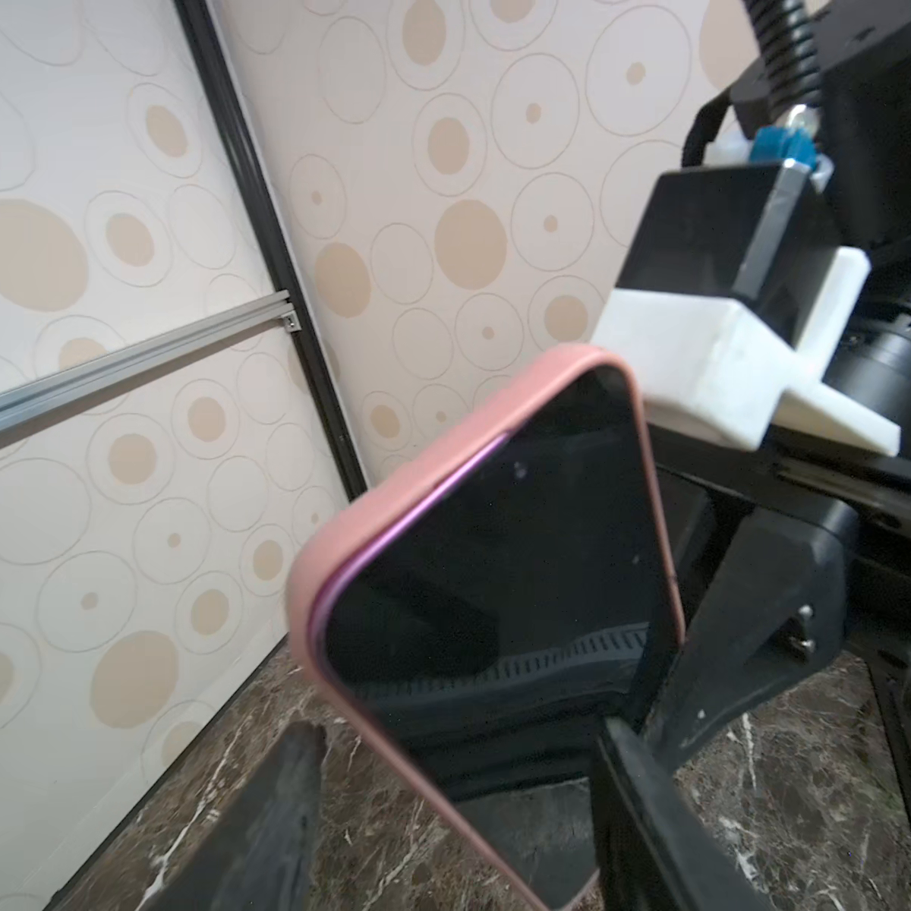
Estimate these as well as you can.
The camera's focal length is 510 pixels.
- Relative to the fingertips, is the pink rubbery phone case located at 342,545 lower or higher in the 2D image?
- higher
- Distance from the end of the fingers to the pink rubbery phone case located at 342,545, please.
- 0.045 meters
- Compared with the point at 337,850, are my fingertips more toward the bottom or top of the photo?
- top
